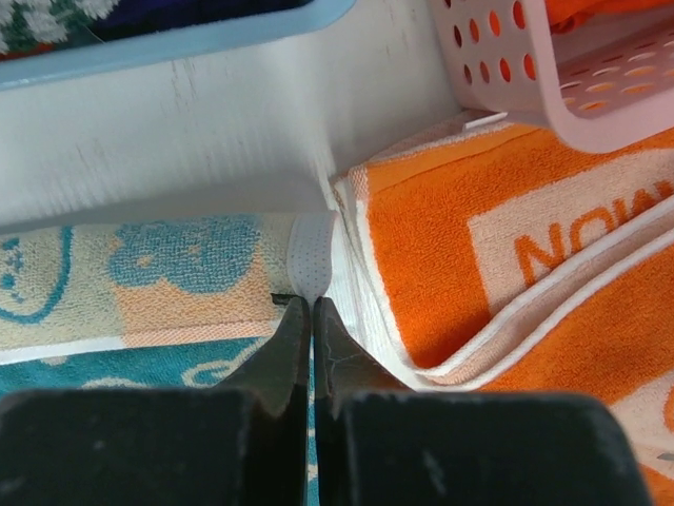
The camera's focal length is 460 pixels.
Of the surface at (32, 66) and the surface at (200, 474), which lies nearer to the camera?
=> The surface at (200, 474).
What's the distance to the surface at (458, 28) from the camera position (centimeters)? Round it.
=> 17 centimetres.
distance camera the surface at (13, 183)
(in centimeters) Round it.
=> 18 centimetres.
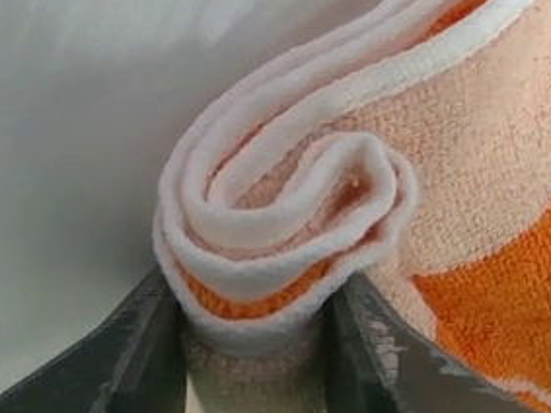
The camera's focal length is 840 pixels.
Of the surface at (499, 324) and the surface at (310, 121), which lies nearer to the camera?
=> The surface at (310, 121).
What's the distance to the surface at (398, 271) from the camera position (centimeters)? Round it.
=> 16 centimetres.
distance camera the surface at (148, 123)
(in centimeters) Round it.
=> 13 centimetres.
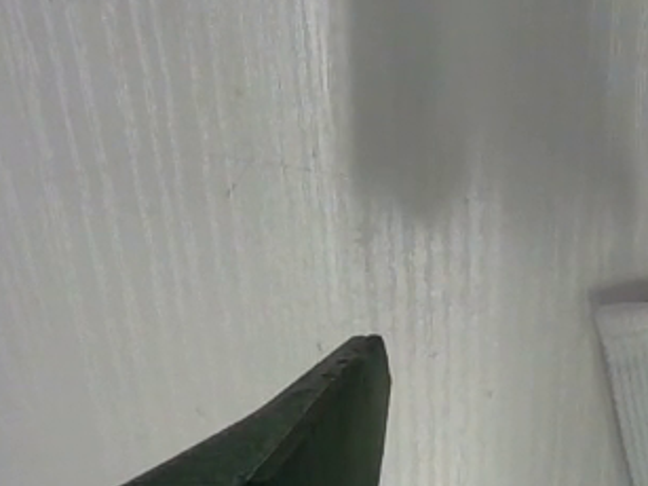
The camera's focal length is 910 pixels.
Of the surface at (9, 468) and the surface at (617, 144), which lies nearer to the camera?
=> The surface at (617, 144).
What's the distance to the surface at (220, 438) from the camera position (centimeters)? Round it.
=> 10 centimetres.
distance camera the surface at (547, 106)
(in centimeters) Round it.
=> 15 centimetres.
